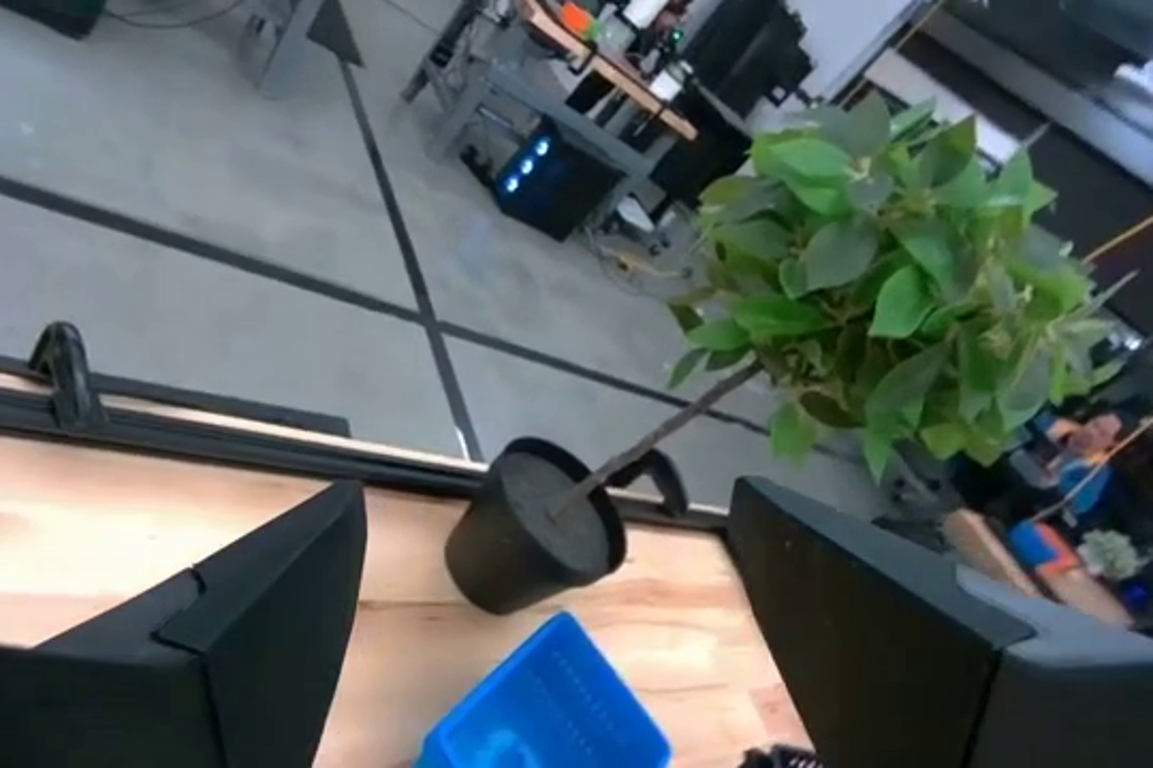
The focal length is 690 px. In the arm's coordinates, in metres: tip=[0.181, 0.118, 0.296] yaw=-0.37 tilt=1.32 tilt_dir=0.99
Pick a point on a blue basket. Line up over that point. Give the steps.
Blue basket: pixel (551, 713)
Where the gripper would land: below the image
Offset right in the image ≈ 0.270 m
Offset up in the image ≈ 0.157 m
Image right, in the arm's axes = (cos(yaw), sin(yaw)) = (cos(-0.37), sin(-0.37)) = (0.932, -0.362)
Image up, in the arm's axes = (-sin(yaw), cos(yaw)) = (0.362, 0.932)
Move = offset right · image right + offset up · image up = 0.270 · (0.932, -0.362) + 0.157 · (0.362, 0.932) = (0.308, 0.049) m
Goal = tip + move = (0.181, 0.118) + (0.308, 0.049) = (0.489, 0.167) m
Distance to move = √(0.308² + 0.049²) = 0.312 m
Already lined up (within 0.02 m)? 0.312 ≥ 0.02, so no
